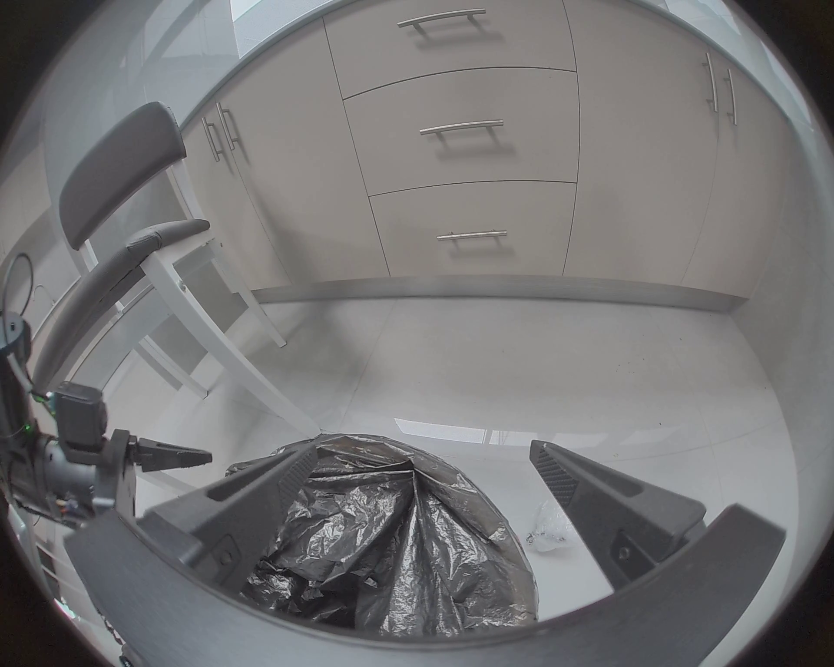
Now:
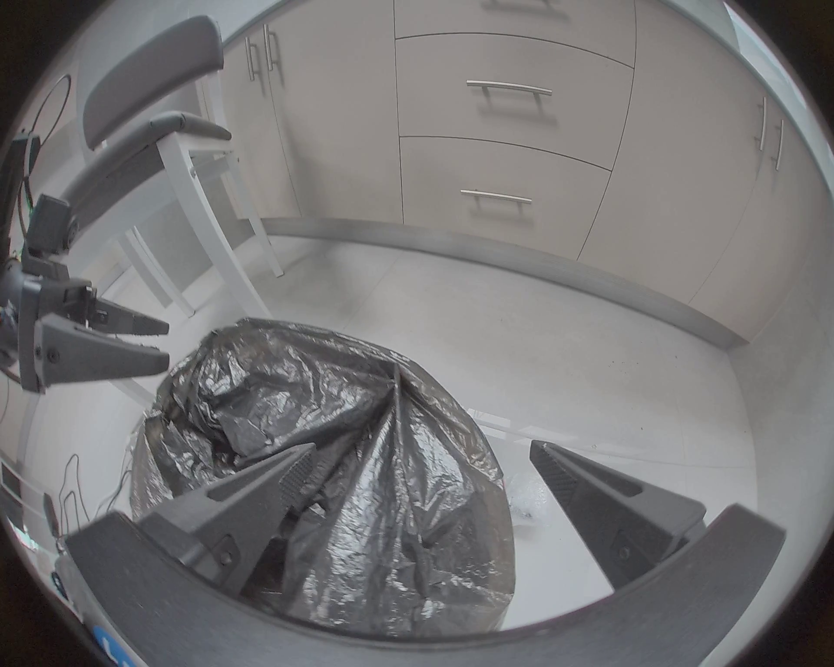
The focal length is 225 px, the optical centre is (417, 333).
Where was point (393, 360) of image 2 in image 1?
[408, 456]
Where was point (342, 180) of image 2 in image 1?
[324, 246]
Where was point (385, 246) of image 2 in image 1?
[378, 298]
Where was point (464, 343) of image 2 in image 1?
[472, 384]
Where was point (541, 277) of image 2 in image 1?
[533, 296]
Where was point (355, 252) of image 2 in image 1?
[350, 309]
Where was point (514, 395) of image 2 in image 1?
[529, 424]
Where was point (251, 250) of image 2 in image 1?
[250, 324]
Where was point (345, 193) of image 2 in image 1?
[330, 258]
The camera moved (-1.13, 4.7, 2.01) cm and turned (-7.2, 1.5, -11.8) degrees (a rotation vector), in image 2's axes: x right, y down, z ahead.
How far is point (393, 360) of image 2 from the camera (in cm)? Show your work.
Same point in image 1: (408, 456)
Lens distortion: too large to triangulate
Depth by eye ≈ 13.2 cm
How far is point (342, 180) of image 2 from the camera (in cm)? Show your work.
Same point in image 1: (324, 246)
Lens distortion: too large to triangulate
Depth by eye ≈ 52.6 cm
